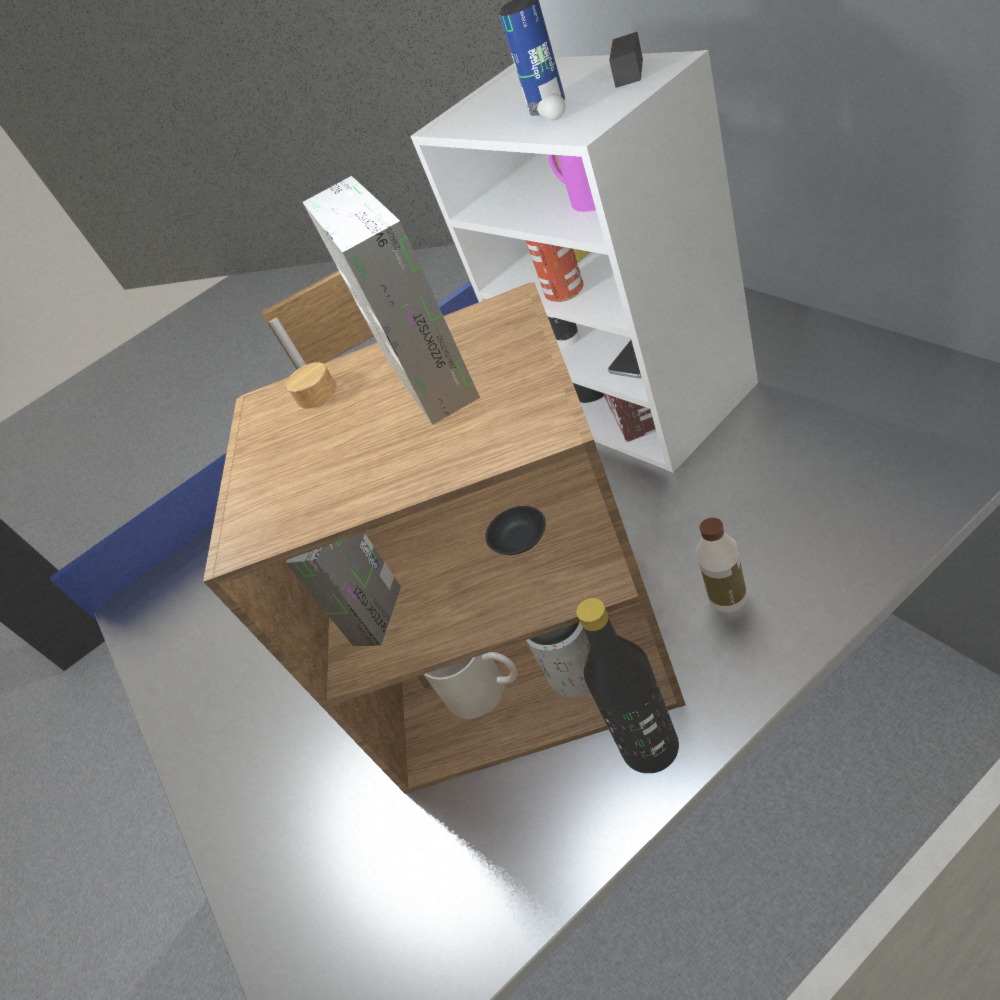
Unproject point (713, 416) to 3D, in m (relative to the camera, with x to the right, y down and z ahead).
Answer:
(0.368, -0.144, 1.377)

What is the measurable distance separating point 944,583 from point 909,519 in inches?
29.20

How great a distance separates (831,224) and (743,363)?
27.8cm

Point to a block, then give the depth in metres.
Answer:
(626, 59), 1.050 metres

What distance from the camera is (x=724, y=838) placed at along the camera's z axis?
175.8 cm

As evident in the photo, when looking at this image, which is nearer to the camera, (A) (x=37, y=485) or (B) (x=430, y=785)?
(B) (x=430, y=785)

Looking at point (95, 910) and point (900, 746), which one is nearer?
point (900, 746)

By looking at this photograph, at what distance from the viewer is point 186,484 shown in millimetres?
1640

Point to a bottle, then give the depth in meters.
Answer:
(627, 693), 0.881 meters

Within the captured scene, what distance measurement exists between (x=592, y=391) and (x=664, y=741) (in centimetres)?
74.2

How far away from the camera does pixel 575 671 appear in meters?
1.058

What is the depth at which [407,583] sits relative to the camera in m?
1.029

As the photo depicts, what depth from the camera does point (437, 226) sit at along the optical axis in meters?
4.224

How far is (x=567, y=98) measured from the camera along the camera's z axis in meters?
1.112

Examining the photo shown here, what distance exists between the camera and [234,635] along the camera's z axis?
1441mm

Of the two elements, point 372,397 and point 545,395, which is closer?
point 545,395

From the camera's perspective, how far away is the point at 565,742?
3.525 ft

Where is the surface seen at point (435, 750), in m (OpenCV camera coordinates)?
(-0.091, 0.352, 1.123)

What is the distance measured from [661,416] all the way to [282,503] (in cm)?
67.1
